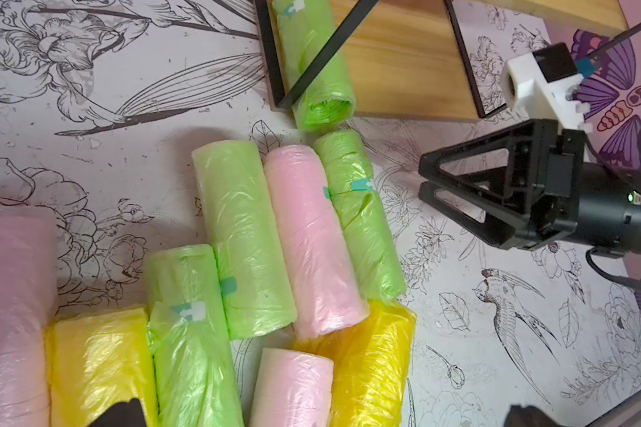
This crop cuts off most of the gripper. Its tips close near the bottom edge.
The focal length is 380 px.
**How far should the hand move laterally to line up with the yellow roll seen at (366, 349)? Answer in inches. Roughly is fine. Spell it out.**
Right one inch.

**Which way must you shift to be aligned with the green roll seen at (339, 148): left or right?**
Right.

**How far off are the gripper fingertips from the pink roll seen at (331, 307)? Answer in inches. Roughly is fine. Spell it out.**
Eight inches.

**How much more forward travel do the fingers need to be level with the yellow roll seen at (366, 349)? Answer in inches. Roughly is fine. Spell it out.**
Six inches.

